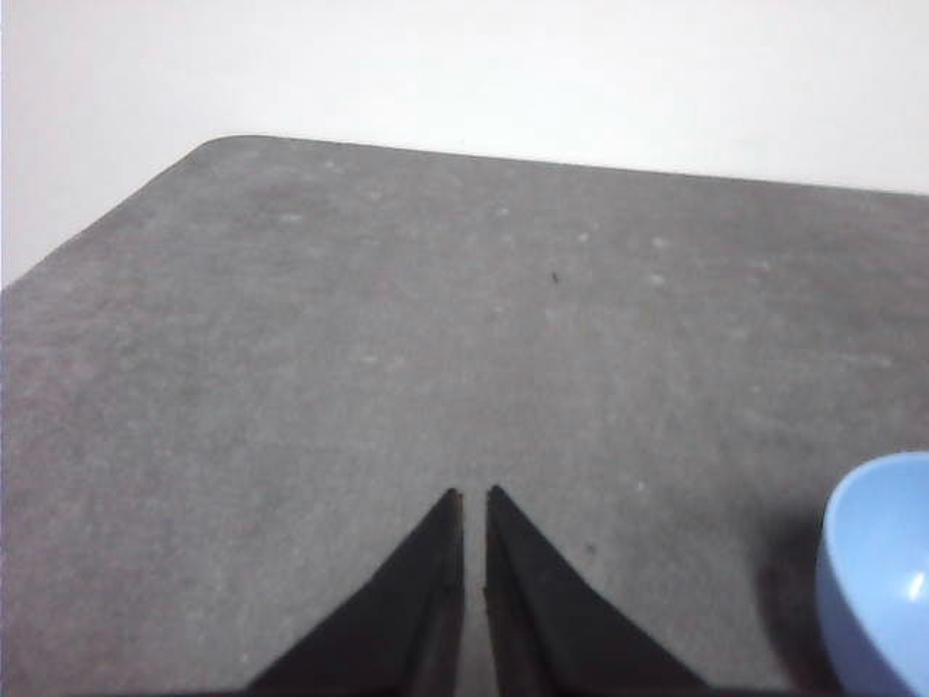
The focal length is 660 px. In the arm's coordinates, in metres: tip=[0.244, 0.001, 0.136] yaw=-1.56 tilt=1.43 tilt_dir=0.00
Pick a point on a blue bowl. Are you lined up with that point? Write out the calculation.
Blue bowl: pixel (878, 574)
Spot straight below the gripper: below the image
Gap right in the image: about 0.156 m
Gap up in the image: about 0.083 m
Image right, in the arm's axes = (cos(yaw), sin(yaw)) = (cos(-1.56), sin(-1.56)) = (0.011, -1.000)
Image up, in the arm's axes = (-sin(yaw), cos(yaw)) = (1.000, 0.011)
Move = gap right * image right + gap up * image up = 0.156 * (0.011, -1.000) + 0.083 * (1.000, 0.011) = (0.085, -0.155) m
New position = tip + move = (0.244, 0.001) + (0.085, -0.155) = (0.329, -0.154) m
Distance to move = sqrt(0.085^2 + (-0.155)^2) = 0.177 m
Lined up (within 0.02 m)? 0.177 >= 0.02, so no
